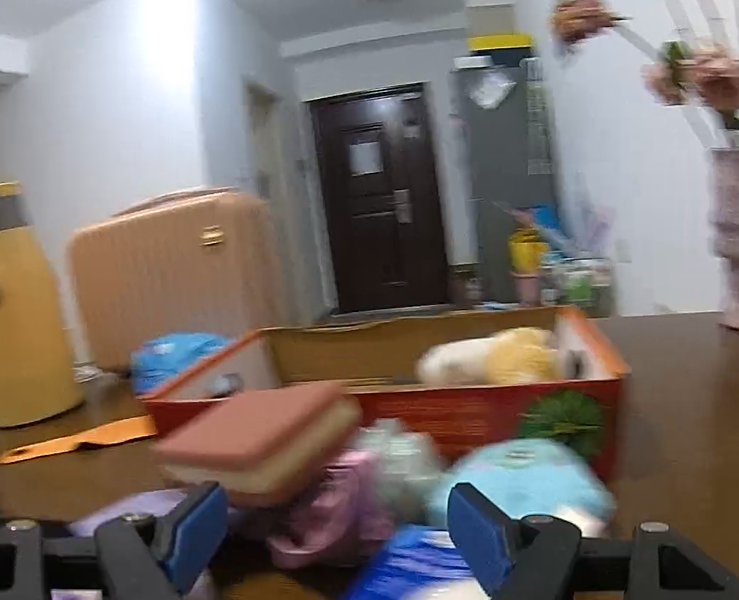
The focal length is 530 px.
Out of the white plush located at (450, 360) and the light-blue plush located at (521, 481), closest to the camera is the light-blue plush.
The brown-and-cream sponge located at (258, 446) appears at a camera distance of 22.5 cm.
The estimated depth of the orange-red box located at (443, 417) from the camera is 30.8 cm.
